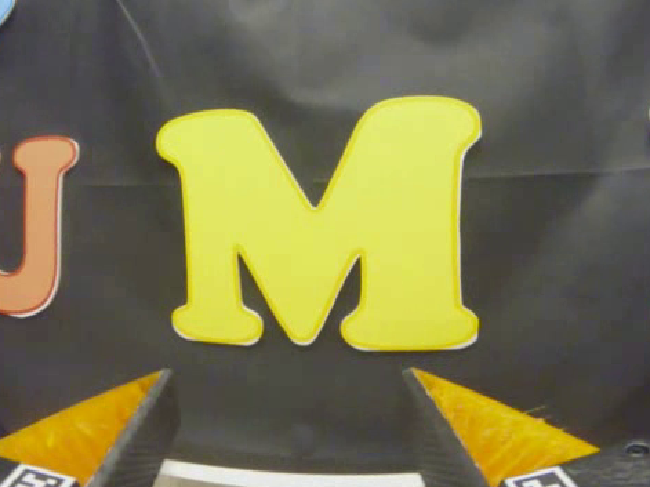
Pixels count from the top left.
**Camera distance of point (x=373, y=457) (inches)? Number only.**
19.3

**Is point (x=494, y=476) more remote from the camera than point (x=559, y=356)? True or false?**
false

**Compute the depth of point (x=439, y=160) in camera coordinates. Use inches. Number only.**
16.9

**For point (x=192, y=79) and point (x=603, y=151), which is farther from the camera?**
point (x=192, y=79)

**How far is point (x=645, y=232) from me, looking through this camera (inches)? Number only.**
15.1

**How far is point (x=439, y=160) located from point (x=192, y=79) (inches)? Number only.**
11.6

